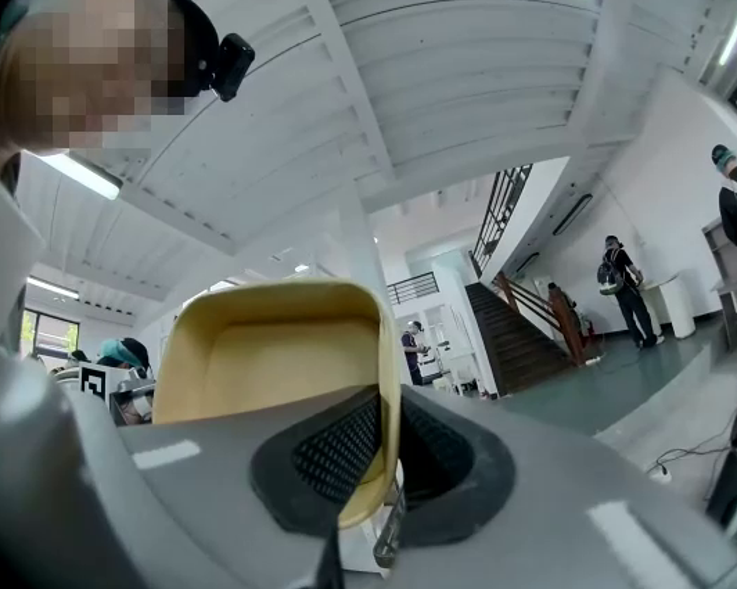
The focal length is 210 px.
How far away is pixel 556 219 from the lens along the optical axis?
3.098 metres

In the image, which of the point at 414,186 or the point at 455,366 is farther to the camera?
the point at 455,366

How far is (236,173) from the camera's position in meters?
1.551

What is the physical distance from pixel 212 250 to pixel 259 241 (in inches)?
25.45

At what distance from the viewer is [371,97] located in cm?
118.9

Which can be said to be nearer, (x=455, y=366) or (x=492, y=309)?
(x=455, y=366)

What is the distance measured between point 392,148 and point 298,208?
3.749 ft

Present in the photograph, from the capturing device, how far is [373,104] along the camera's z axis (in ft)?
4.084

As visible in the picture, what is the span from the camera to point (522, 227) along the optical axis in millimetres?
3074

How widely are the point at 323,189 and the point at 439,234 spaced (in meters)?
6.936

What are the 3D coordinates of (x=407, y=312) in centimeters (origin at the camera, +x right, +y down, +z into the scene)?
(148.8, 69.0, 784.9)

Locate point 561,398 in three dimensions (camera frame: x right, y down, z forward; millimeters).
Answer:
(2130, 1211, 1660)

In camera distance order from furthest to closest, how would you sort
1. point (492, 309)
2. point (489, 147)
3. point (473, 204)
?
point (473, 204)
point (492, 309)
point (489, 147)

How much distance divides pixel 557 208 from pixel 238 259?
5137 mm

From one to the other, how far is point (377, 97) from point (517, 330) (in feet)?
15.499

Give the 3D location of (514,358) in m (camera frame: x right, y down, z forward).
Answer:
(2.636, 1.199, 3.223)

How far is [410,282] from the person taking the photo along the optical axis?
823.3cm

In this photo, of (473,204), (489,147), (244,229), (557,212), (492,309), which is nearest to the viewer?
(489,147)

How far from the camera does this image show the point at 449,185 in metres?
1.831

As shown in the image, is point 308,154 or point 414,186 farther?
point 414,186

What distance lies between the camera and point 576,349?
2.360 metres

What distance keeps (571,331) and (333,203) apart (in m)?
3.933

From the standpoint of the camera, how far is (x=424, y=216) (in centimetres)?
826.0
